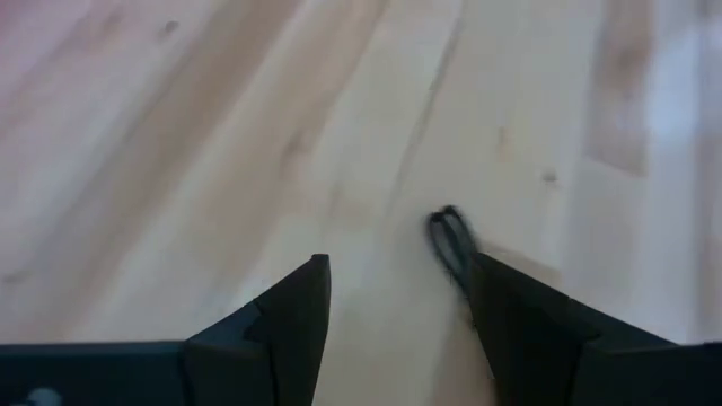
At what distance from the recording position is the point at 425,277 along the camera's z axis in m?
0.163

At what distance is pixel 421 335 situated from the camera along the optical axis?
0.154m

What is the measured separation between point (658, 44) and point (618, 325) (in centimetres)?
28.2

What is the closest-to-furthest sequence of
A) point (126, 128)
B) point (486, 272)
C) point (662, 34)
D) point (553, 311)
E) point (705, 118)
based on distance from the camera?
point (553, 311) < point (486, 272) < point (126, 128) < point (705, 118) < point (662, 34)

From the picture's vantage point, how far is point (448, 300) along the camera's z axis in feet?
0.529

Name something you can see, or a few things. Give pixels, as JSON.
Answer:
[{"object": "cable", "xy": [448, 236]}]

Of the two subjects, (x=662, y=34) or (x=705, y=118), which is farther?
(x=662, y=34)

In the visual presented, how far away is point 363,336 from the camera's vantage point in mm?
150

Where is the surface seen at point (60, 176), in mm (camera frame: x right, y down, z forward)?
(-127, -13, 150)

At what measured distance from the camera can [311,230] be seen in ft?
0.530

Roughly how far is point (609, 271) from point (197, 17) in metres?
0.249

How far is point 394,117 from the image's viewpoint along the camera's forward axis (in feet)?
0.626

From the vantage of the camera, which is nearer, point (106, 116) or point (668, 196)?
point (106, 116)

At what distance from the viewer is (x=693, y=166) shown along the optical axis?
0.713 ft

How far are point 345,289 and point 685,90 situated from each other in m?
0.262

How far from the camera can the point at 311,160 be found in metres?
0.173

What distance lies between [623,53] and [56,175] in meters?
0.328

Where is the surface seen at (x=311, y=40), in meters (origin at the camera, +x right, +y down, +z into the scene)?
(-0.029, -0.091, 0.199)
